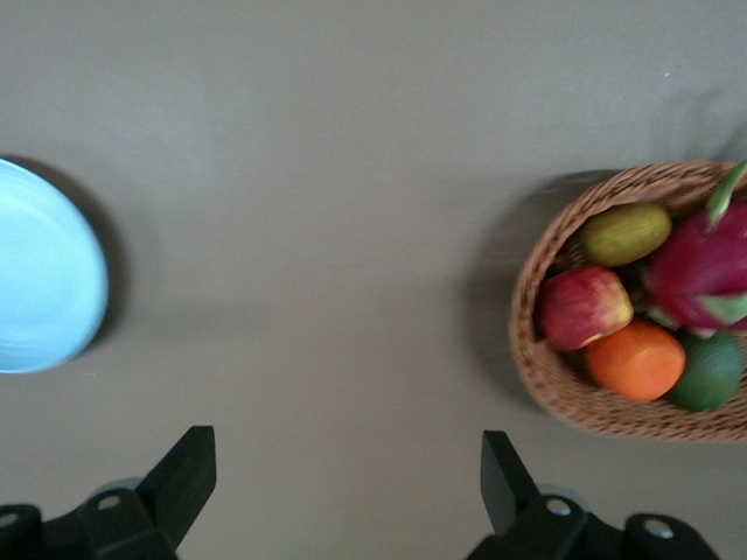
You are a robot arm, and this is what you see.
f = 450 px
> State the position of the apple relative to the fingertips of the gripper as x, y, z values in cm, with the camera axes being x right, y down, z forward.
[17.2, -4.7, 18.8]
